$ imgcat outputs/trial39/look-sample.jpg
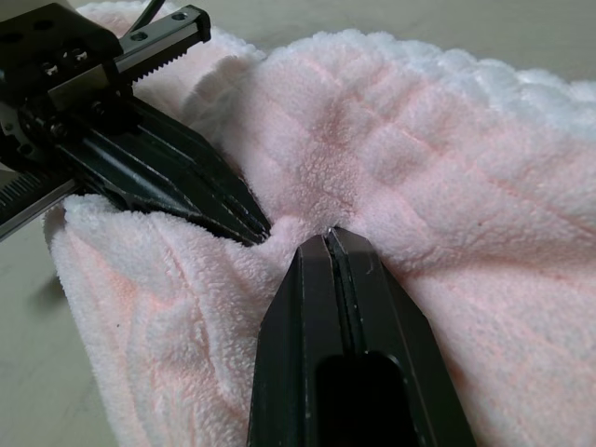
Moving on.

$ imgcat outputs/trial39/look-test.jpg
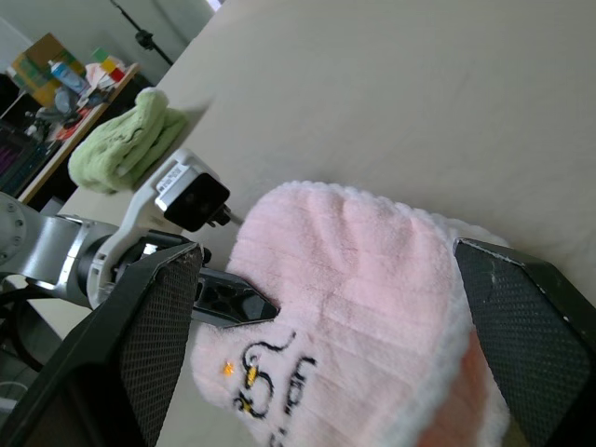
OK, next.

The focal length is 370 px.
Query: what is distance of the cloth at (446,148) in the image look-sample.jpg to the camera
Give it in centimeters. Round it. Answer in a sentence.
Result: I'd estimate 8 cm.
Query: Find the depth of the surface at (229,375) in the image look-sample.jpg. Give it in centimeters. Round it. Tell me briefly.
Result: Around 7 cm.
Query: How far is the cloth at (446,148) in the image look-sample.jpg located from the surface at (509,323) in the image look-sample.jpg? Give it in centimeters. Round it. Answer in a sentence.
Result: They're about 4 cm apart.
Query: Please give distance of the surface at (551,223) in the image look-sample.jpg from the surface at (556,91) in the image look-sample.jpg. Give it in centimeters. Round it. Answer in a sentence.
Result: It's about 3 cm.
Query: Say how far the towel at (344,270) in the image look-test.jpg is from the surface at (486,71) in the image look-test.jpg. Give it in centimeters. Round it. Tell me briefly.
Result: About 18 cm apart.
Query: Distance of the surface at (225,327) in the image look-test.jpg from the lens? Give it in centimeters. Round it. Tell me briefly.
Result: 20 cm, roughly.
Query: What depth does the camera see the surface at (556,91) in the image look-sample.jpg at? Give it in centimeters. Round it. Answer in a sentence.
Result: The depth is 8 cm.
